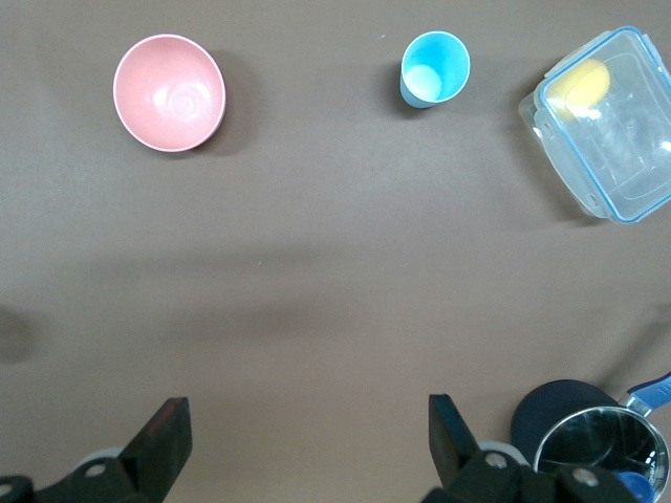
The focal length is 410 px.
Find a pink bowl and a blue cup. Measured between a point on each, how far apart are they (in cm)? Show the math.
Pink bowl: pixel (169, 83), depth ≈ 51.7 cm
Blue cup: pixel (436, 60), depth ≈ 49.7 cm
Gap in the image plane ≈ 33.9 cm
Depth gap = 51.7 − 49.7 = 2.0 cm
Distance = √(gap in the image plane² + depth gap²) = √(33.9² + 2.0²) = 34.0 cm
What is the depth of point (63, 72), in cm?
53.2
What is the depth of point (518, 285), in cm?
56.5
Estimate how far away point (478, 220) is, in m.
0.554
